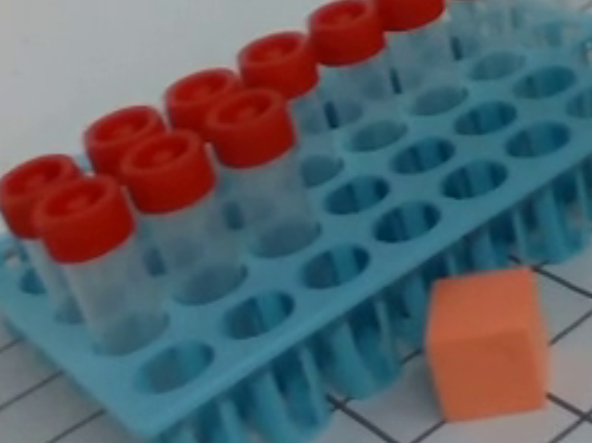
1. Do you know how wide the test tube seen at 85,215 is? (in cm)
~2.4cm.
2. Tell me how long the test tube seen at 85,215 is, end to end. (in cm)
~5.9cm.
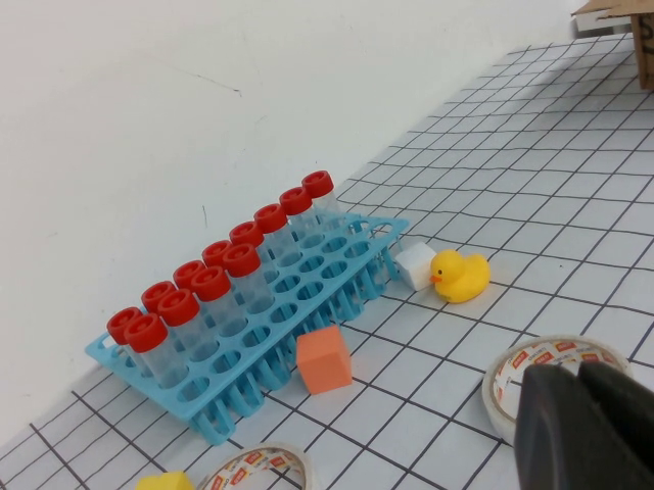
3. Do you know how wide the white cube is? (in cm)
~3.6cm.
